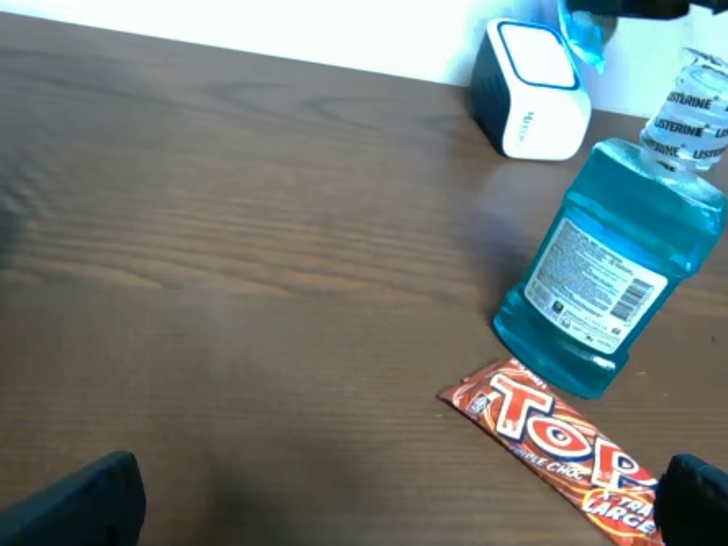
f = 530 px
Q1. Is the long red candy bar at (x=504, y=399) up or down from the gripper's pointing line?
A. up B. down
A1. B

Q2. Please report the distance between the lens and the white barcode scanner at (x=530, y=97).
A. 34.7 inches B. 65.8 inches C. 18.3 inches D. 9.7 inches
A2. C

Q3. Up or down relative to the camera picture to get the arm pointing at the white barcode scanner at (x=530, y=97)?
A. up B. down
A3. A

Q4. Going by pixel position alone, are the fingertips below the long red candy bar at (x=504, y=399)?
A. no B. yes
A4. B

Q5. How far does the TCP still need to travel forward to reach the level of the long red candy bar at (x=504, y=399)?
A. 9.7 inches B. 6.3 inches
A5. B

